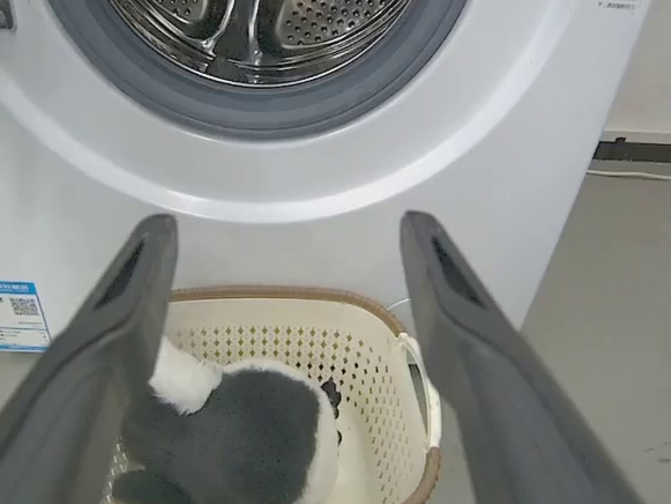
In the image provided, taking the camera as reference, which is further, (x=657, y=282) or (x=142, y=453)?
(x=657, y=282)

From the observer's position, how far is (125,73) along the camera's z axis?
44.6cm

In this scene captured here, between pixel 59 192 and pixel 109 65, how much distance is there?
0.435 ft

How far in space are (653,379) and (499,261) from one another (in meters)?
0.321

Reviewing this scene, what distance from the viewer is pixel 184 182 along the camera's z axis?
1.691 ft

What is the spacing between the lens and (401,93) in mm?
474

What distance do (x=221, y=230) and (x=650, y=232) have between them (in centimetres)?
77.8

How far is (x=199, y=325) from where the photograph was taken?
581mm

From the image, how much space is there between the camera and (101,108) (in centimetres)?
46.6

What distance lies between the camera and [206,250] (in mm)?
548

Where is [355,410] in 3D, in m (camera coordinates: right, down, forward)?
(0.018, 0.164, 0.604)

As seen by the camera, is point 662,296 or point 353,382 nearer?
point 353,382

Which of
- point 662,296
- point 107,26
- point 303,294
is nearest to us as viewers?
point 107,26

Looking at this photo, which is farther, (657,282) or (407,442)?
(657,282)

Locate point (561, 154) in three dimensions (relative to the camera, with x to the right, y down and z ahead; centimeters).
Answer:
(19.6, -8.6, 49.7)

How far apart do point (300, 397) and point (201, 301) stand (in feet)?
0.462

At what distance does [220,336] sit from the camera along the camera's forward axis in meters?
0.591

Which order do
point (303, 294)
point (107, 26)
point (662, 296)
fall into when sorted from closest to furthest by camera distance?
point (107, 26)
point (303, 294)
point (662, 296)

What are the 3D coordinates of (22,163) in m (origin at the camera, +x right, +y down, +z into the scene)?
(-0.279, -0.077, 0.476)

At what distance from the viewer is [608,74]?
1.475 ft

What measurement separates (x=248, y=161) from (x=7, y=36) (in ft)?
0.730

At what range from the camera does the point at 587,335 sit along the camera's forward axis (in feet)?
2.582

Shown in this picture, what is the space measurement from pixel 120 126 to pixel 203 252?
145mm
